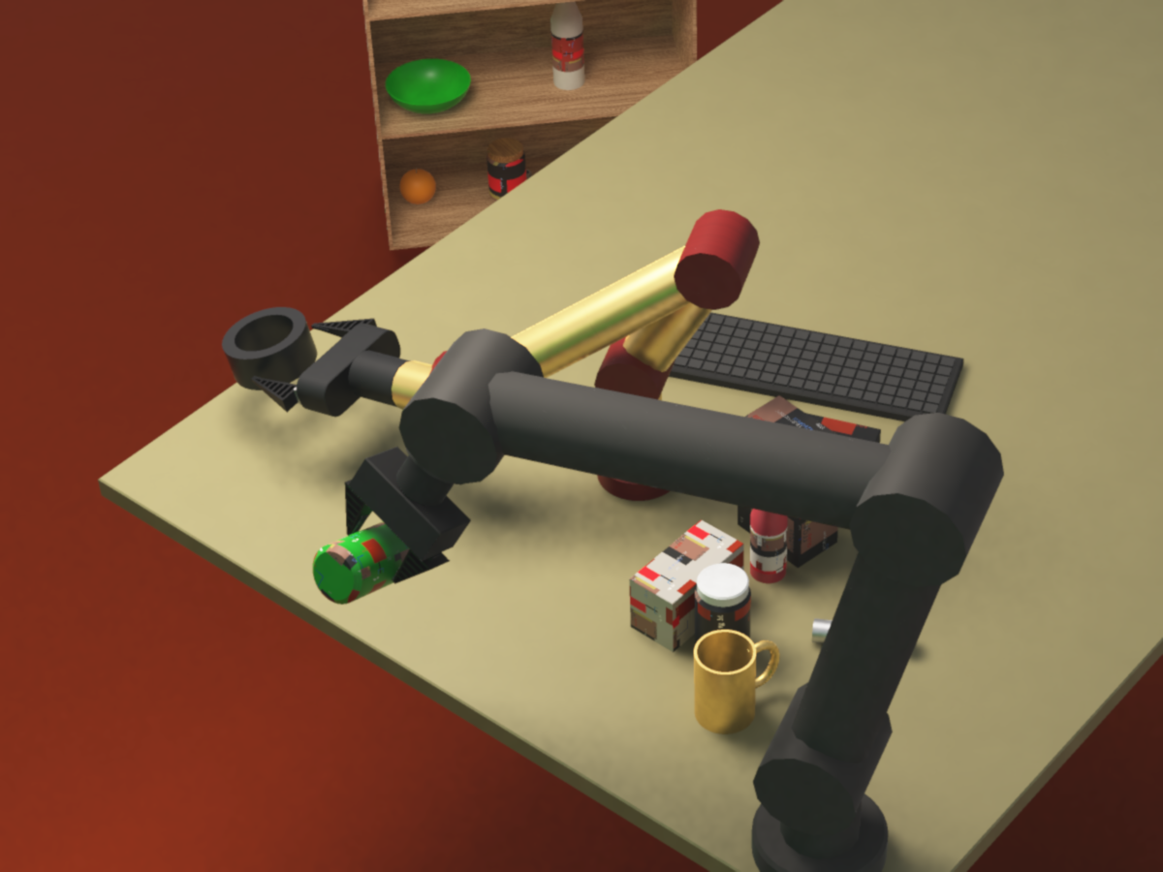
Prompt: Across, is the jar at (359, 564) bigger than 2.8 centimeters?
Response: Yes.

Prompt: Where along the depth axis is the jar at (359, 564), counting from the camera? Measure in cm. Number only.
Response: 249

Prompt: Longest visible extent of the jar at (359, 564)? Measure in cm. Number only.
Response: 10

